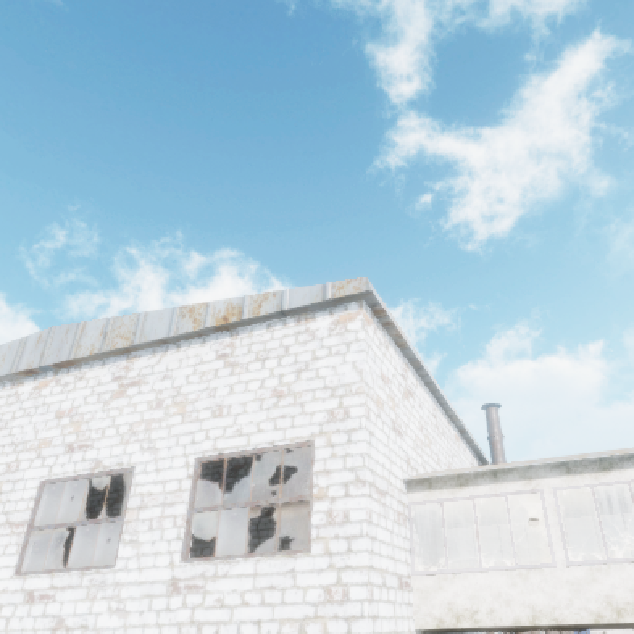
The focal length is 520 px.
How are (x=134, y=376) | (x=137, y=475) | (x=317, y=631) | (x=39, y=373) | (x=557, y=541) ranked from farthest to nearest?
1. (x=39, y=373)
2. (x=134, y=376)
3. (x=137, y=475)
4. (x=557, y=541)
5. (x=317, y=631)

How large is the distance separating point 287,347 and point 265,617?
5401 millimetres

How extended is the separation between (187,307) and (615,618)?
11.5m

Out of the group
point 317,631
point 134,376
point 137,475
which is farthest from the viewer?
point 134,376

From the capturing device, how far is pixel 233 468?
2216 centimetres

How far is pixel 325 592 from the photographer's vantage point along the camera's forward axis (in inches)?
346

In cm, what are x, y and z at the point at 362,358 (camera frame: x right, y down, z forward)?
(100, 93, 1082)

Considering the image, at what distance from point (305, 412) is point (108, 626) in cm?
562

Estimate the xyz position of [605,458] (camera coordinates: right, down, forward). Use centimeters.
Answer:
(604, 300, 998)

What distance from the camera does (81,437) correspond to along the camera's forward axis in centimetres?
1339

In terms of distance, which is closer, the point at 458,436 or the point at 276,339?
the point at 276,339

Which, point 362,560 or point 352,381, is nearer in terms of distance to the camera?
point 362,560

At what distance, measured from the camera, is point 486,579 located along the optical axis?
994 centimetres

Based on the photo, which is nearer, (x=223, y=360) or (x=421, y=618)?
(x=421, y=618)

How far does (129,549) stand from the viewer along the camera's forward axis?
36.4 ft

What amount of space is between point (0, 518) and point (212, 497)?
9.66m

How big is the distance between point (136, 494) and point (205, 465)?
1147 centimetres

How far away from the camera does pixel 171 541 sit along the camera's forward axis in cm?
1073

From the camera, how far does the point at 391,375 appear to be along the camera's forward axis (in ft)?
40.5

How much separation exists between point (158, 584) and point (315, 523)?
11.5ft

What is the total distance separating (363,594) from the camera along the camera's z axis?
27.8ft

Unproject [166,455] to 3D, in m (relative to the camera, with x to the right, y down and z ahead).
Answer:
(-3.28, 3.16, 11.90)

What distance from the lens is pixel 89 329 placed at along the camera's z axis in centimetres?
1489
